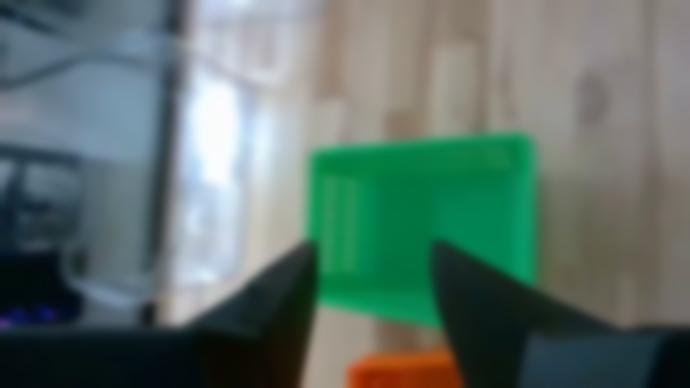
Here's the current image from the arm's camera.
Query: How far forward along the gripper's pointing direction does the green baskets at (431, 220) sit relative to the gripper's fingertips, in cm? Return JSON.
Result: {"value_cm": 17.4}
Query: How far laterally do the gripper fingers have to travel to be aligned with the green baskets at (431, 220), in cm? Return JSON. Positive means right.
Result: {"right_cm": 6.0}
